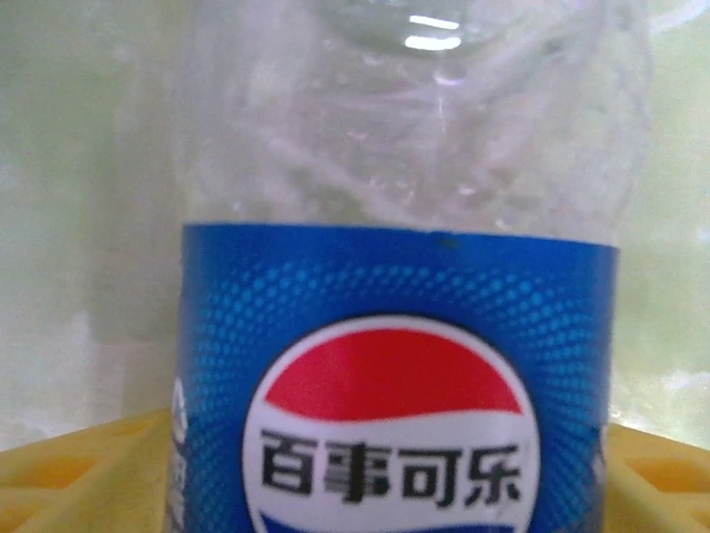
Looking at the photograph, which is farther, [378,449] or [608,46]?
[608,46]

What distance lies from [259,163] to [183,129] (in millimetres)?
16

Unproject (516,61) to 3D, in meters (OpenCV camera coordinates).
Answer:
(0.033, -0.041, 0.088)

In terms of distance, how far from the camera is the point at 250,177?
88mm

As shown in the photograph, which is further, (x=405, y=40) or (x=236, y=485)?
(x=405, y=40)

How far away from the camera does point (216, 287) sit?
6.2cm

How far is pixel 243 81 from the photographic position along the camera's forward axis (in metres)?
0.085

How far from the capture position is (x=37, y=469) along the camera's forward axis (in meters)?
0.067

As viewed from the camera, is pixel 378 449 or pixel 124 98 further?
pixel 124 98

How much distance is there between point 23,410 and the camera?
0.091 meters

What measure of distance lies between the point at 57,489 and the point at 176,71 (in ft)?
0.247

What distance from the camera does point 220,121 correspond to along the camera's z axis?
3.39 inches

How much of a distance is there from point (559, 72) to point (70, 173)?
0.101 meters

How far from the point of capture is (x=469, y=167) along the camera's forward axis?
0.290 feet

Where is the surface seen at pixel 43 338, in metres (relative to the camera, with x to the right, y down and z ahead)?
(-0.065, 0.015, 0.090)

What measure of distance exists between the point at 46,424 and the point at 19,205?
0.152 ft

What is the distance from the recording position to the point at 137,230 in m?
0.088

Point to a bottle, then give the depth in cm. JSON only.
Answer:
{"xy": [405, 133], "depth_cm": 8.8}
